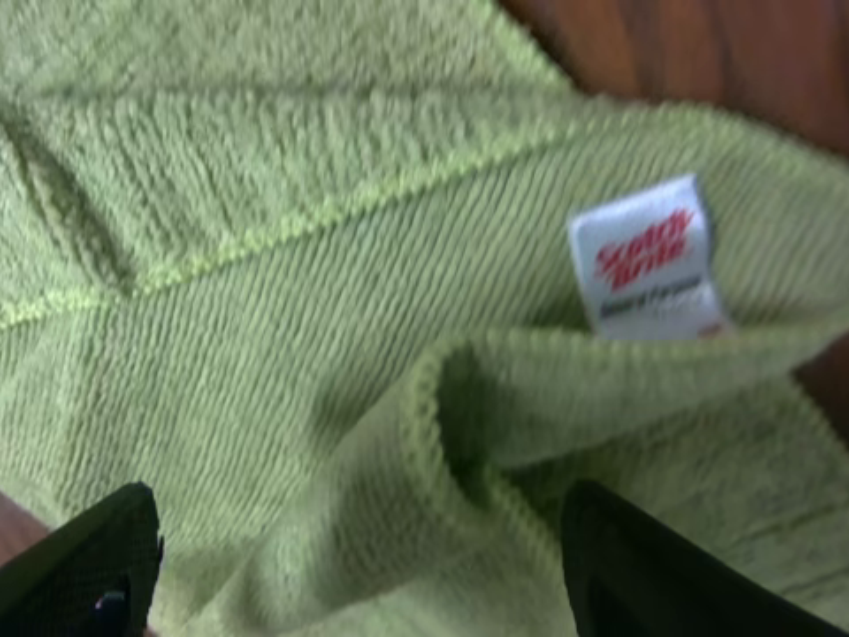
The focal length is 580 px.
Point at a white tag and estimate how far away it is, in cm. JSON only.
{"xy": [637, 237], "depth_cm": 9.7}
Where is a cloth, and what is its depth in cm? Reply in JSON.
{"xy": [183, 271], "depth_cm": 11.4}
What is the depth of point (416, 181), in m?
0.10
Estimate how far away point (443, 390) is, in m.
0.08
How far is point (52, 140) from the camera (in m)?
0.11
